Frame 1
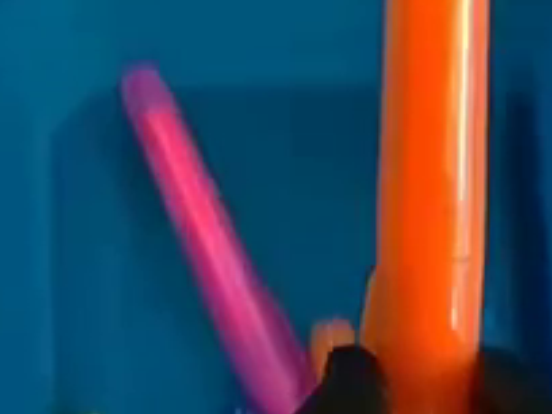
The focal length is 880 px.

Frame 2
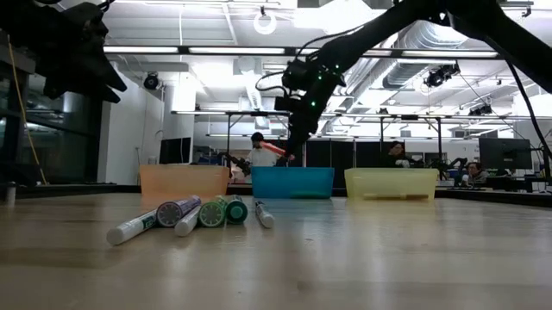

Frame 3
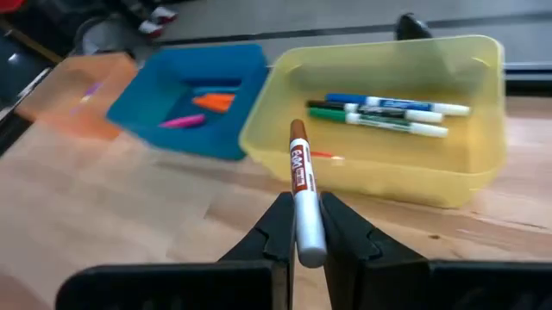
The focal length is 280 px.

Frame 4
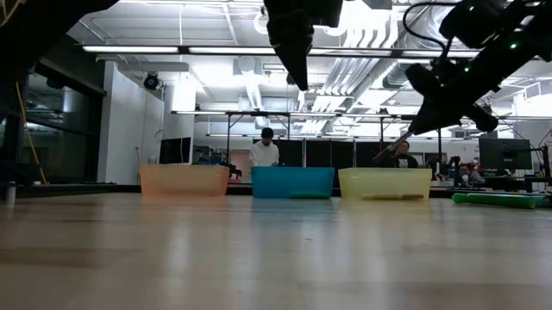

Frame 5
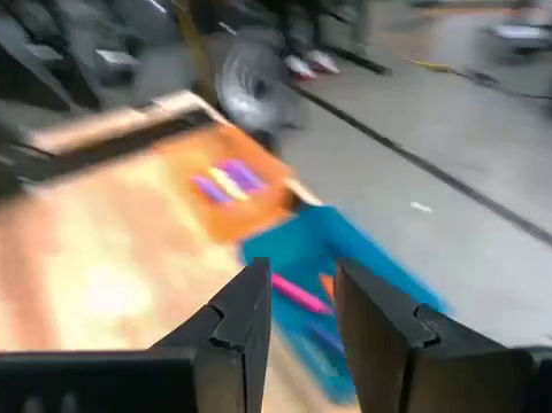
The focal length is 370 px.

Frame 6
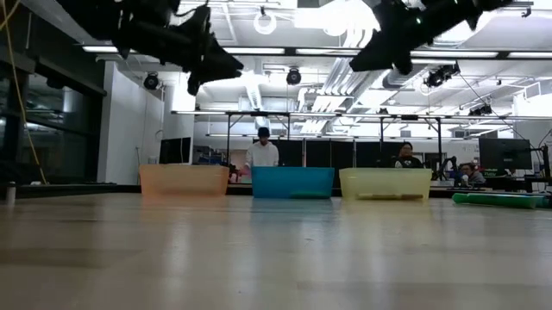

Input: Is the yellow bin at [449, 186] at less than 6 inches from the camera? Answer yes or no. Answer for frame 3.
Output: No.
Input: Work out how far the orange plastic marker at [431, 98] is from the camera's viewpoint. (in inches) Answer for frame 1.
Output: Depth: 4 inches.
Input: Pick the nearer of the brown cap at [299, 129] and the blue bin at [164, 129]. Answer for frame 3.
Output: The brown cap is closest.
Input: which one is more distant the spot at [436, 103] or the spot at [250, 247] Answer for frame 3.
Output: Looks like the spot at [436, 103].
